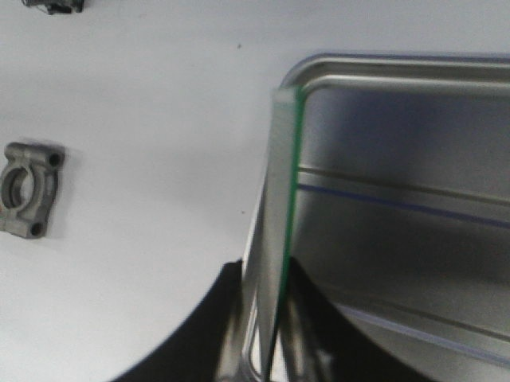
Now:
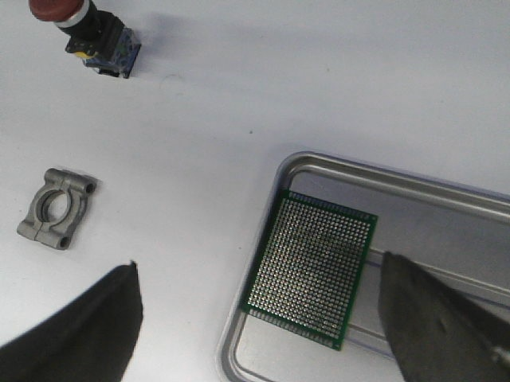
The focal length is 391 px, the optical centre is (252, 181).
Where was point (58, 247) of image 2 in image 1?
[29, 235]
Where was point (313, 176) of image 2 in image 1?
[335, 92]
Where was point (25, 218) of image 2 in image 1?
out of view
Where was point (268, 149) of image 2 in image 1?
[266, 65]
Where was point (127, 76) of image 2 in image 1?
[80, 9]
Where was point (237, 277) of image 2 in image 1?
[244, 252]
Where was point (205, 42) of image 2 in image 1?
out of view
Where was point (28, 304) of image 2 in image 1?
[14, 306]
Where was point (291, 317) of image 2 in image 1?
hidden
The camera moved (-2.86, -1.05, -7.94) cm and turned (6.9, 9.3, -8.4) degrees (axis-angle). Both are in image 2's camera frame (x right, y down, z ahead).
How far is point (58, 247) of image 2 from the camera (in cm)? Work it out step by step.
Match in image 1: (29, 235)
Lens distortion: small
Corrected for the turn = (29, 235) rotated by (-6.9, -9.3, 8.4) degrees = (-81, 250)
Disparity in x = -81 − 58 = -139 px
Pixels from centre = -81 − 252 = -333 px
Depth = (focal length × move right − pixels from centre × move ahead) / disparity = (391 × (-2.86) − (-333) × (-7.94)) / (-139) = (-1118.26 − 2644.02) / (-139) = -3762.28 / (-139) = 27.1 cm
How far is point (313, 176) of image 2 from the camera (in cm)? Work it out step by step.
Match in image 1: (335, 92)
Lens distortion: small
Corrected for the turn = (335, 92) rotated by (-6.9, -9.3, 8.4) degrees = (278, 150)
Disparity in x = 278 − 313 = -35 px
Pixels from centre = 278 − 252 = 26 px
Depth = (focal length × move right − pixels from centre × move ahead) / disparity = (391 × (-2.86) − 26 × (-7.94)) / (-35) = (-1118.26 − (-206.44)) / (-35) = -911.82 / (-35) = 26.1 cm
